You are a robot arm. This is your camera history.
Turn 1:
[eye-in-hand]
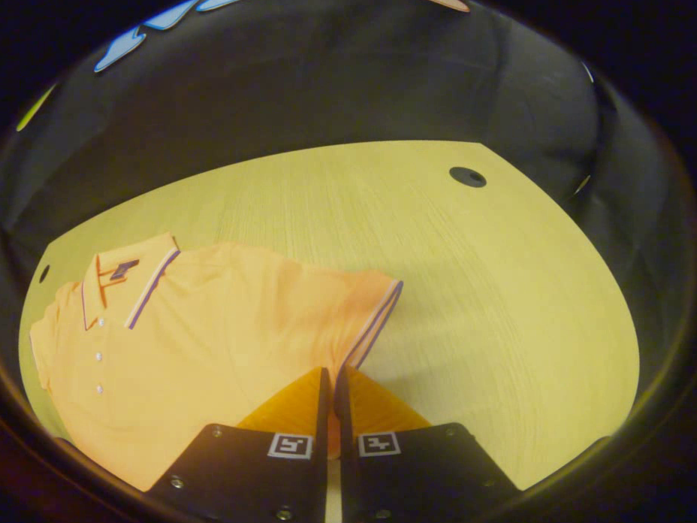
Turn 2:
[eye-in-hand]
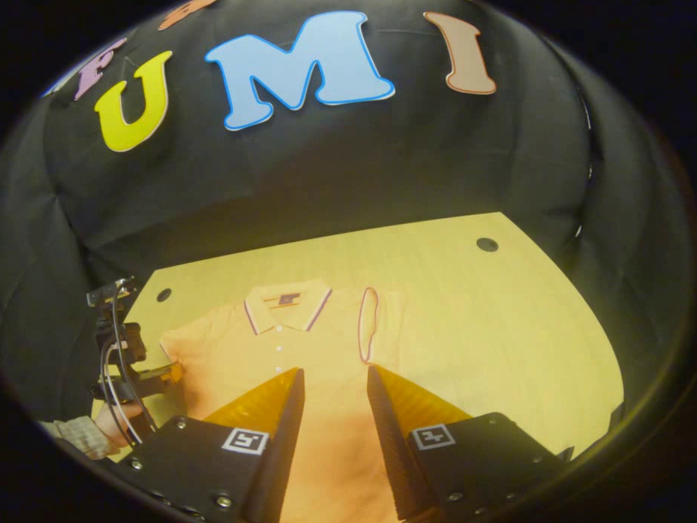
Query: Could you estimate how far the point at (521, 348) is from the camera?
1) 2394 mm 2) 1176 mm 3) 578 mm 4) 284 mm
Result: 4) 284 mm
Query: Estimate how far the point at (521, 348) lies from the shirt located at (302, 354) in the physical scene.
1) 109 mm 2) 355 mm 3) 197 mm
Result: 2) 355 mm
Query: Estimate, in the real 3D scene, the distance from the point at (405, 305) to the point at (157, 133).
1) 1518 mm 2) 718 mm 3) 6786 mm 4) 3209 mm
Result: 2) 718 mm
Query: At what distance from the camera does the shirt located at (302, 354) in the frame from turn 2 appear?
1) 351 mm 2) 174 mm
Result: 1) 351 mm
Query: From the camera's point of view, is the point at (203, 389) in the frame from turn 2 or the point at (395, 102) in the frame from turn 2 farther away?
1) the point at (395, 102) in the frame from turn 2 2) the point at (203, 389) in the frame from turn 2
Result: 1) the point at (395, 102) in the frame from turn 2
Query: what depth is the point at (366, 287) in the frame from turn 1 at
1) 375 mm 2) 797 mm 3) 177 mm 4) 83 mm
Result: 3) 177 mm
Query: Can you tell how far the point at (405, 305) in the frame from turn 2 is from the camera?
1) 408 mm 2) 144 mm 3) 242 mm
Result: 1) 408 mm
